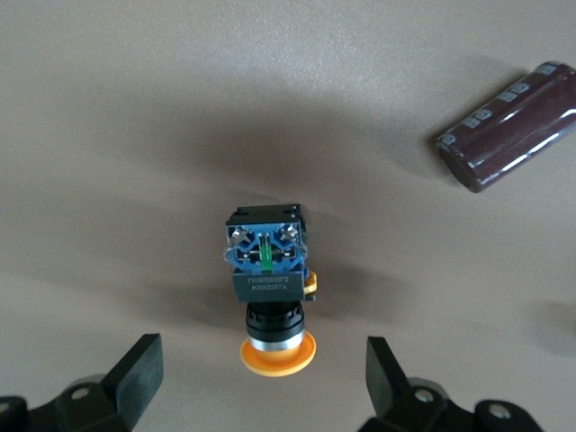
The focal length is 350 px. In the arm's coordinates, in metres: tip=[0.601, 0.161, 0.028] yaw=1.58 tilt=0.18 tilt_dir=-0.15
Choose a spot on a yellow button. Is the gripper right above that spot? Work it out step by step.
Yellow button: pixel (270, 288)
Where the gripper would land: (267, 342)
Error right in the picture ≈ 0.002 m
Error up in the picture ≈ 0.028 m
Picture right, in the arm's axes = (cos(yaw), sin(yaw)) = (cos(1.58), sin(1.58)) = (-0.009, 1.000)
Picture up, in the arm's axes = (-sin(yaw), cos(yaw)) = (-1.000, -0.009)
Move = error right × picture right + error up × picture up = 0.002 × (-0.009, 1.000) + 0.028 × (-1.000, -0.009) = (-0.028, 0.002) m
New position = tip + move = (0.601, 0.161) + (-0.028, 0.002) = (0.573, 0.163) m
Length of the move = √((-0.028)² + 0.002²) = 0.028 m
Lined up (within 0.02 m)? 0.028 ≥ 0.02, so no
